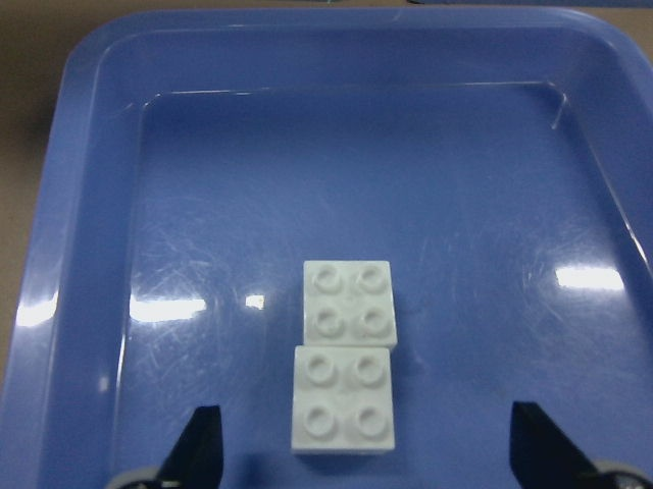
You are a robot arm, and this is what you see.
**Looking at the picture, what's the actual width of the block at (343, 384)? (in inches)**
1.2 inches, roughly.

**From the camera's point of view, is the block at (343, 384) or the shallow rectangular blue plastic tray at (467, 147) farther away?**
The shallow rectangular blue plastic tray, it's more distant.

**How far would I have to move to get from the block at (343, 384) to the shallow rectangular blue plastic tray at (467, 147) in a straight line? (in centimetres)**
Roughly 13.6 centimetres in a straight line.

